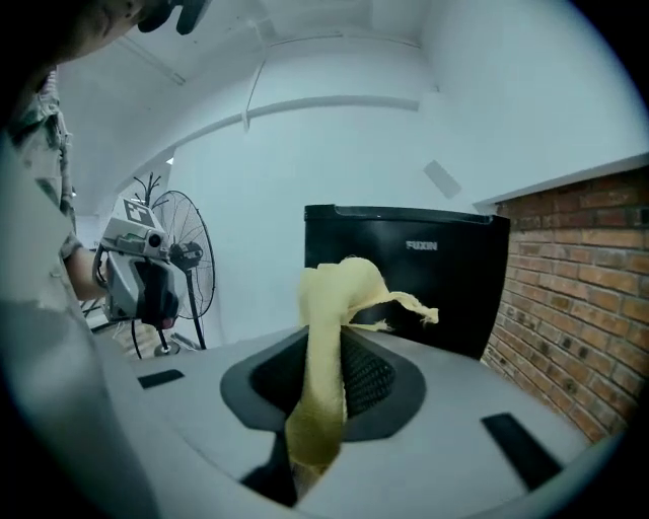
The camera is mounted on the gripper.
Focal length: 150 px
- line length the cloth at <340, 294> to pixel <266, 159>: 114.9 cm
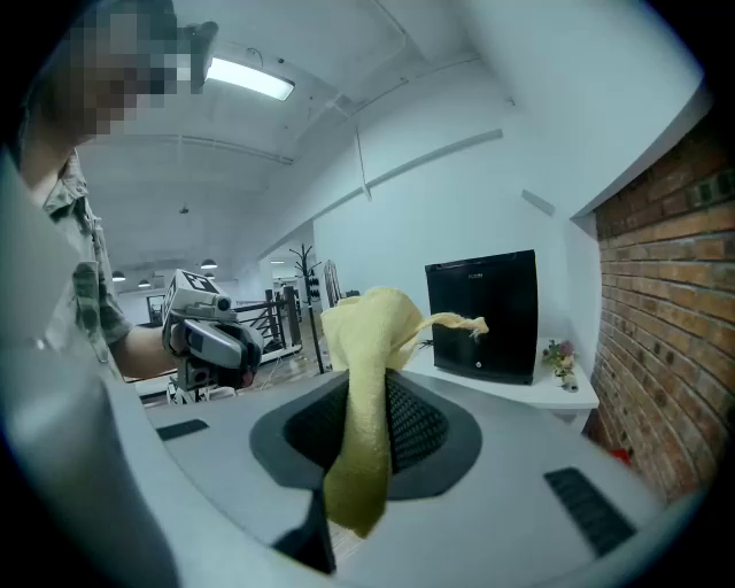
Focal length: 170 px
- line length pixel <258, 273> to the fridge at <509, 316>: 466.1 cm
